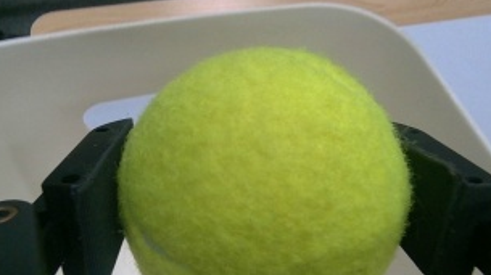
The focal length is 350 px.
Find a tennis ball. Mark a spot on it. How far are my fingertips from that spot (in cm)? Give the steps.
Where the fingertips would meet: pixel (245, 158), depth ~ 10.8 cm
Tennis ball: pixel (264, 182), depth ~ 5.0 cm
Ahead = object depth - fingertip depth = 5.0 - 10.8 = -5.8 cm
Right of the fingertips ~ 0.0 cm
Down from the fingertips ~ 0.6 cm
Total distance = sqrt(ahead**2 + right**2 + down**2) = sqrt((-5.8)**2 + 0.0**2 + 0.6**2) = 5.8 cm
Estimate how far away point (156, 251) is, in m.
0.059
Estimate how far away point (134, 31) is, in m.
0.131
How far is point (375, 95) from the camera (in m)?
0.148
